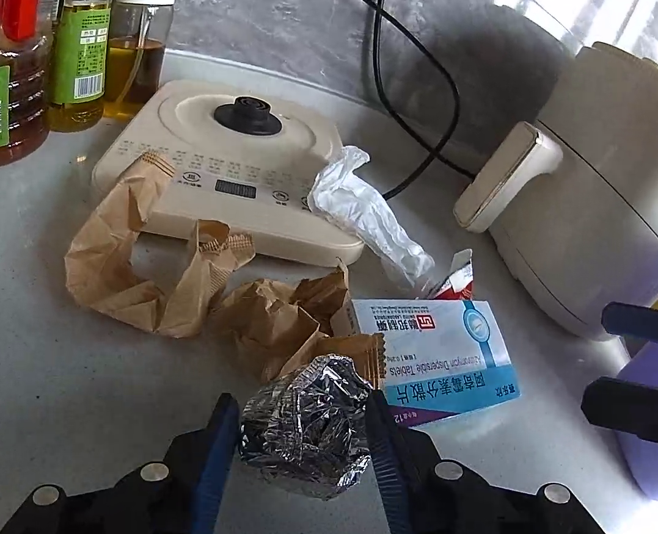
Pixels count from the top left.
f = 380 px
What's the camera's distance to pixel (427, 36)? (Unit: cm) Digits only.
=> 33
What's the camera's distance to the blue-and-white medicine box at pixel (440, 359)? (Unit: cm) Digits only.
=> 17
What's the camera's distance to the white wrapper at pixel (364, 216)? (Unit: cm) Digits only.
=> 22
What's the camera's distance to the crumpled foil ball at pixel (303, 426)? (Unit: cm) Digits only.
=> 10
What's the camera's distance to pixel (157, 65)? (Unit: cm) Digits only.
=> 28
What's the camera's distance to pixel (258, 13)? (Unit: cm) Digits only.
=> 30
